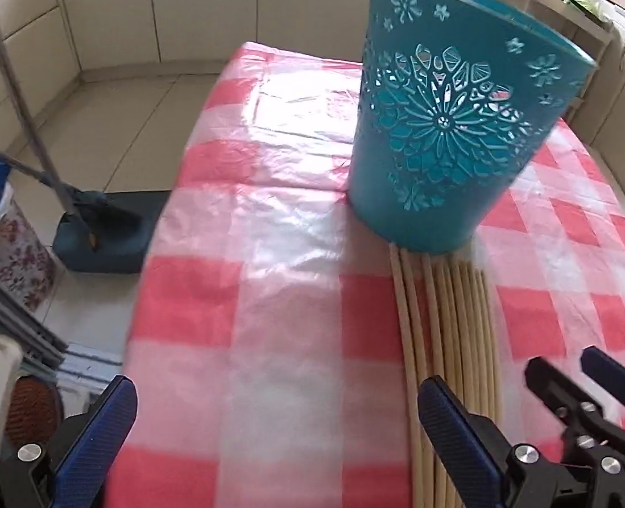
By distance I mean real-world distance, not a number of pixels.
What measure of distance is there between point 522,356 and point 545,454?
0.066 meters

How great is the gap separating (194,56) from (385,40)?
123.0 centimetres

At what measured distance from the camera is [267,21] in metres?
0.987

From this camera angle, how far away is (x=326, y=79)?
0.347 metres

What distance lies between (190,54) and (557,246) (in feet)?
4.188

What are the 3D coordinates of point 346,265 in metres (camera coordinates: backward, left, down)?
(-0.210, -0.020, 0.007)

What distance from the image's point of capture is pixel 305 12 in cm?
95.9

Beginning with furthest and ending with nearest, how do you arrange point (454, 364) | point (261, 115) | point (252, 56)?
point (252, 56) > point (261, 115) > point (454, 364)

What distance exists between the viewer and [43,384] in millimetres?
315

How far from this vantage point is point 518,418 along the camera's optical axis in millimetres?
164

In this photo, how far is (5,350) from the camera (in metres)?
0.218

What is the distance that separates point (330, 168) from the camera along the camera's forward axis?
0.853 ft

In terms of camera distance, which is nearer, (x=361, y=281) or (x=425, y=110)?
(x=425, y=110)

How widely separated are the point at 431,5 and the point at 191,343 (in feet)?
0.622

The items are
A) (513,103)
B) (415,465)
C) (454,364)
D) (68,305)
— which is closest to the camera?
(513,103)

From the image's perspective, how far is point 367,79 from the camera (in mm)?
170

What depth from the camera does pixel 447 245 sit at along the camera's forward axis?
0.221 meters

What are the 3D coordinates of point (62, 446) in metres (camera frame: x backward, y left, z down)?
(-0.060, 0.061, 0.047)

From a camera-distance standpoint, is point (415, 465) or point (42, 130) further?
point (42, 130)

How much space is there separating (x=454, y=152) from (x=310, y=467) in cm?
16.1

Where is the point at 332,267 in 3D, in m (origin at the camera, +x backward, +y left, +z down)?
(-0.207, -0.012, 0.008)

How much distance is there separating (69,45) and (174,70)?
1.523ft
